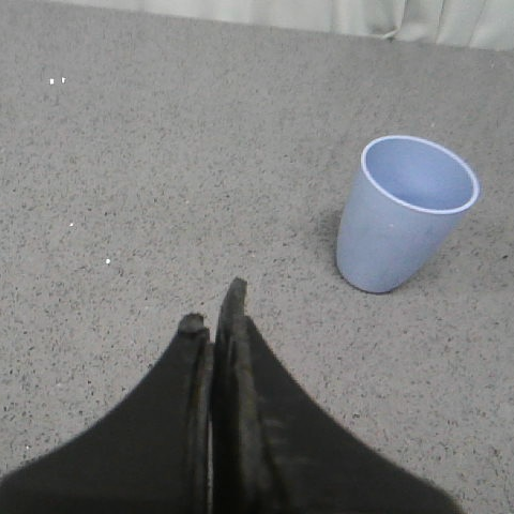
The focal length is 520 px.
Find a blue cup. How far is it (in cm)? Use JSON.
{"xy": [412, 192], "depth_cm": 40.4}
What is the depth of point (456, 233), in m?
0.472
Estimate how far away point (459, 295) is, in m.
0.424
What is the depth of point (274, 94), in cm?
59.4
